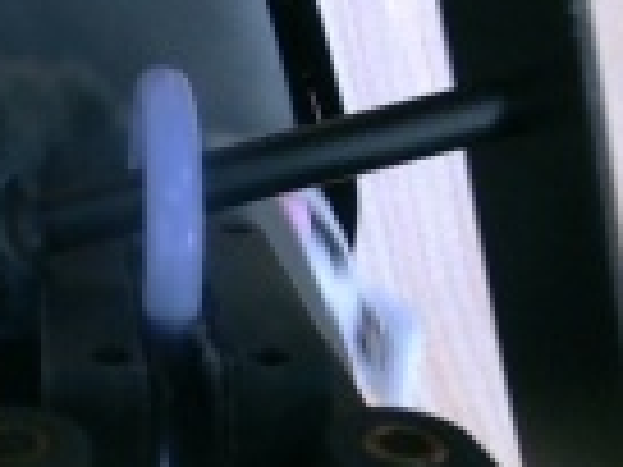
Of pixel (34,382) and pixel (428,84), the one farther from the camera is pixel (428,84).
Out of pixel (52,313) and pixel (400,276), the one further from the camera is pixel (400,276).
The straight-line distance between pixel (125,52) and pixel (52,313) is 17.5 centimeters.
